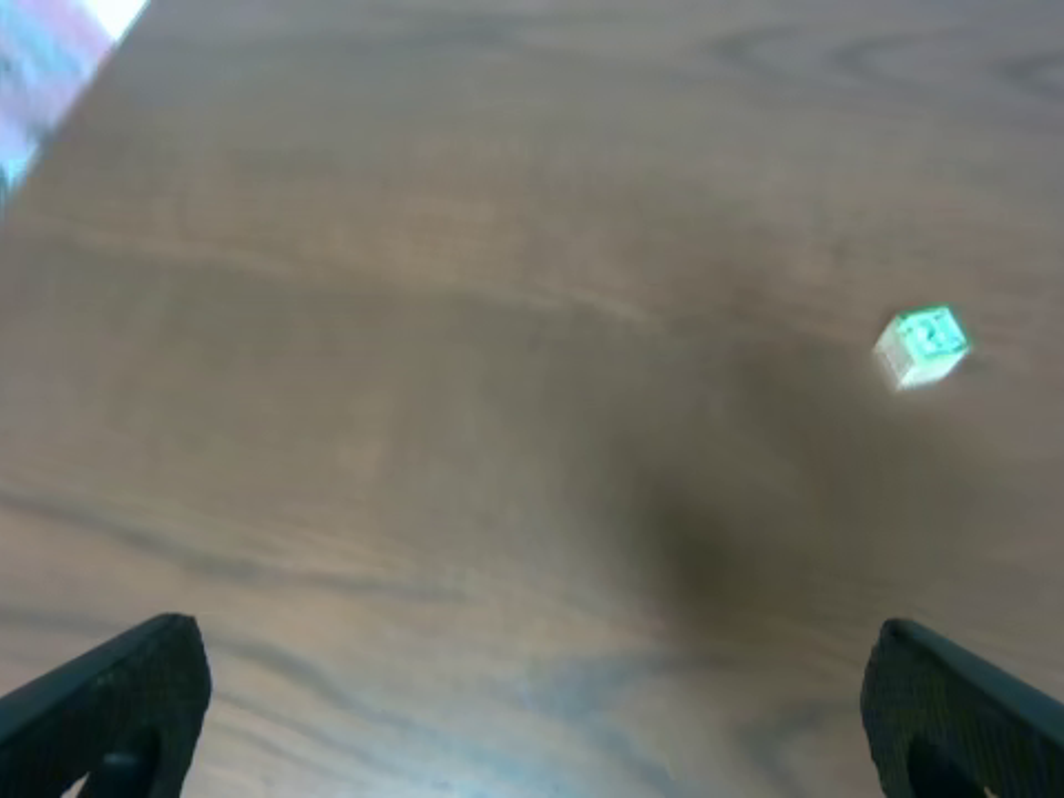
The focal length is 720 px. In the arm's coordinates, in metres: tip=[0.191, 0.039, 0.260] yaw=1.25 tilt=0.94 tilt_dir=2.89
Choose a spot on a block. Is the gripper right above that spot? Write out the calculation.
Block: at (925, 344)
Going straight down, the gripper lands at: (579, 738)
Offset right in the image ≈ 0.185 m
Offset up in the image ≈ 0.185 m
Image right, in the arm's axes = (cos(yaw), sin(yaw)) = (cos(1.25), sin(1.25)) = (0.315, 0.949)
Image up, in the arm's axes = (-sin(yaw), cos(yaw)) = (-0.949, 0.315)
Move = offset right · image right + offset up · image up = 0.185 · (0.315, 0.949) + 0.185 · (-0.949, 0.315) = (-0.117, 0.234) m
Target = tip + move = (0.191, 0.039) + (-0.117, 0.234) = (0.074, 0.273) m
Distance to move = √((-0.117)² + 0.234²) = 0.262 m
Lined up (within 0.02 m)? 0.262 ≥ 0.02, so no
